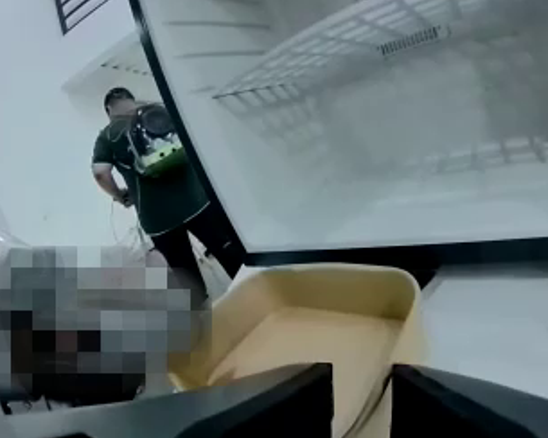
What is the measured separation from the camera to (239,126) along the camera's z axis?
324 millimetres

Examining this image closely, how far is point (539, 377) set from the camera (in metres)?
0.090

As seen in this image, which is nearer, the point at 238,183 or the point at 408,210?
the point at 408,210

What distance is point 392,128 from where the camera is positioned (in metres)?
0.343

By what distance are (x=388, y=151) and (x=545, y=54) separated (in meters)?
0.240

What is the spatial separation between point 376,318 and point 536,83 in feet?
1.065

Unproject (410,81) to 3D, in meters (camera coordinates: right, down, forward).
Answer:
(0.166, -0.184, 0.301)

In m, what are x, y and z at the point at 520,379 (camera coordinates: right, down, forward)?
(0.137, 0.097, 0.098)

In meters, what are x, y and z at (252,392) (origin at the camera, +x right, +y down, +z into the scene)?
(-0.009, 0.050, 0.073)

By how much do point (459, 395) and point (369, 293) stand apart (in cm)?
9.4

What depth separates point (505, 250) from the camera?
13.8 centimetres

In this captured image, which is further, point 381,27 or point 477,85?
point 477,85

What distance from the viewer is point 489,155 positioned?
240mm

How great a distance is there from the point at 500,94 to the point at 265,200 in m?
0.320

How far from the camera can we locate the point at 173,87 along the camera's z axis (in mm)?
274

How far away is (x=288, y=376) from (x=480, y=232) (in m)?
0.156

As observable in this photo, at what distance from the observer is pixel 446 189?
21.7 centimetres

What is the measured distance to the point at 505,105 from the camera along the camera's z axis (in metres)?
0.232

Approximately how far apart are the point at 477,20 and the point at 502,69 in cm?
6.6

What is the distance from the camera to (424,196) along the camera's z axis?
0.736ft

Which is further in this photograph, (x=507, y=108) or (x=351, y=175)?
(x=351, y=175)
